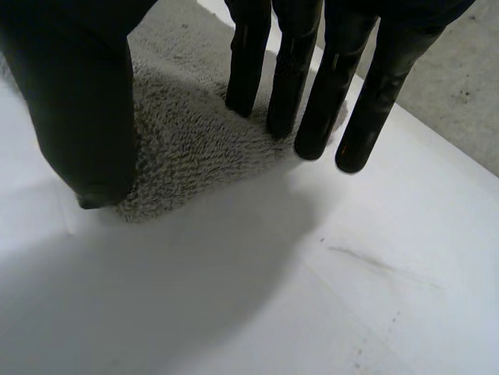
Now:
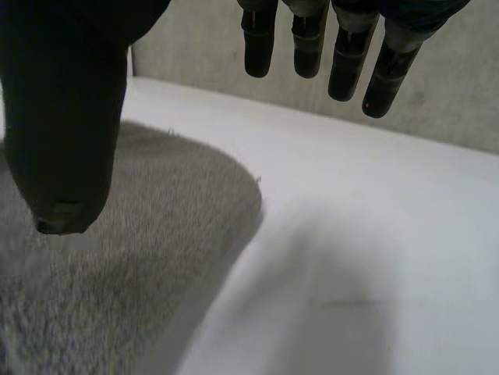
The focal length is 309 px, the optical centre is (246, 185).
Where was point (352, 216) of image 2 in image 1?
[374, 175]
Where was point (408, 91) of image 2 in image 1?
[457, 85]
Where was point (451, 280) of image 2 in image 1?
[460, 276]
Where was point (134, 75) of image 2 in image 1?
out of view
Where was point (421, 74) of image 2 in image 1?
[480, 71]
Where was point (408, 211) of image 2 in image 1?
[428, 195]
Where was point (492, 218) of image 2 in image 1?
out of view
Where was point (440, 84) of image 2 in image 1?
[494, 91]
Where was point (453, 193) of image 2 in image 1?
[469, 198]
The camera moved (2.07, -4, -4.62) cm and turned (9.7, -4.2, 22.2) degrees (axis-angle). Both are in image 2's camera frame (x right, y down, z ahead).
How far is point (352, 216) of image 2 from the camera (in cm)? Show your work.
Match in image 1: (374, 175)
Lens distortion: small
With the camera's turn undone = (374, 175) rotated by (-9.7, 4.2, -22.2) degrees = (397, 173)
Disparity in x = 397 - 352 = 45 px
Pixels from centre = 397 - 246 = 151 px
Depth = (focal length * move right - pixels from centre * move ahead) / disparity = (309 * 2.07 - 151 * (-4.62)) / 45 = (639.63 - (-697.62)) / 45 = 1337.25 / 45 = 29.7 cm
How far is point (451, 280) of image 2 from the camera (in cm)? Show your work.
Match in image 1: (460, 276)
Lens distortion: small
With the camera's turn undone = (460, 276) rotated by (-9.7, 4.2, -22.2) degrees = (537, 238)
Disparity in x = 537 - 451 = 86 px
Pixels from centre = 537 - 246 = 291 px
Depth = (focal length * move right - pixels from centre * move ahead) / disparity = (309 * 2.07 - 291 * (-4.62)) / 86 = (639.63 - (-1344.42)) / 86 = 1984.05 / 86 = 23.1 cm
